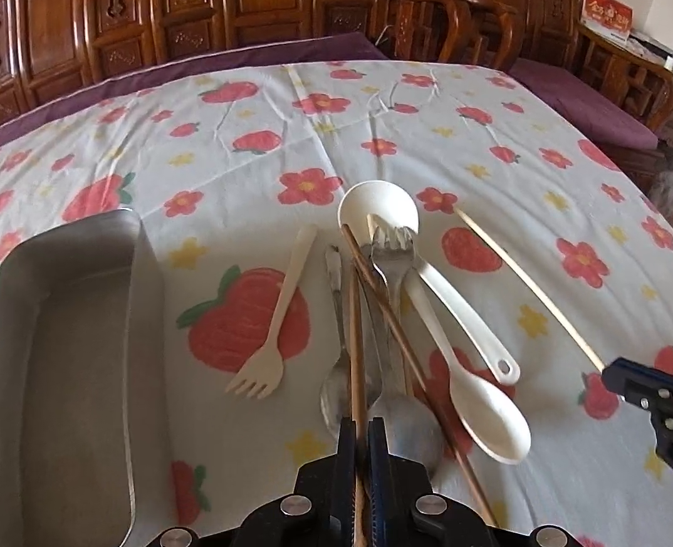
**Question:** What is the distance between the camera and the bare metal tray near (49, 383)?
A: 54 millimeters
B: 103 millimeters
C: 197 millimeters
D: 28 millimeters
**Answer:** C: 197 millimeters

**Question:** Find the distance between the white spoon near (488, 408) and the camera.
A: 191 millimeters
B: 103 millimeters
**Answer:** A: 191 millimeters

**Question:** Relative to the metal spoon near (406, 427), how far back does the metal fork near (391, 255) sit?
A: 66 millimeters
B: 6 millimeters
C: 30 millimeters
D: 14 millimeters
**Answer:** A: 66 millimeters

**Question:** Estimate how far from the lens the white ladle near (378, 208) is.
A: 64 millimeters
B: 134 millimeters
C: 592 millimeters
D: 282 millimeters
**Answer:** D: 282 millimeters

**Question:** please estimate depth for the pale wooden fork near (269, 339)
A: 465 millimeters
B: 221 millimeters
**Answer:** B: 221 millimeters

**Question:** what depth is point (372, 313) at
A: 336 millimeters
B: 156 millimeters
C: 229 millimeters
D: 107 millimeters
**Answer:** C: 229 millimeters

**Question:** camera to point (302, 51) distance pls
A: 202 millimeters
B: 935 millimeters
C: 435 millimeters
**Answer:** B: 935 millimeters

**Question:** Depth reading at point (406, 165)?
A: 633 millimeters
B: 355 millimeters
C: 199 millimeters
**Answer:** B: 355 millimeters

